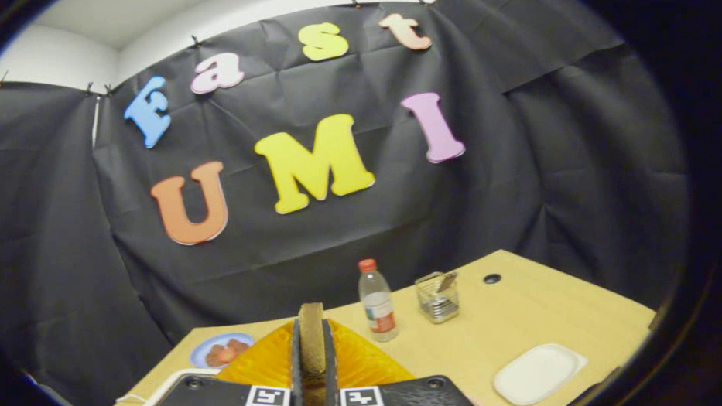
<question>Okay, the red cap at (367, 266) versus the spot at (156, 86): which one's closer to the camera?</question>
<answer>The red cap at (367, 266).</answer>
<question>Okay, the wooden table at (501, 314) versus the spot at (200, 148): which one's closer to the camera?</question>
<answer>The wooden table at (501, 314).</answer>
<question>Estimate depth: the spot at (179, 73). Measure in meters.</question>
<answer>0.712 meters.</answer>
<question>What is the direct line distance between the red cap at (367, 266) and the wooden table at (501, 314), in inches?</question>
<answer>13.7 inches.</answer>
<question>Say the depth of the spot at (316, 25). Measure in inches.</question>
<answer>31.5 inches.</answer>
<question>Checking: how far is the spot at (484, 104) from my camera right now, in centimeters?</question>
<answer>86.4 centimeters.</answer>
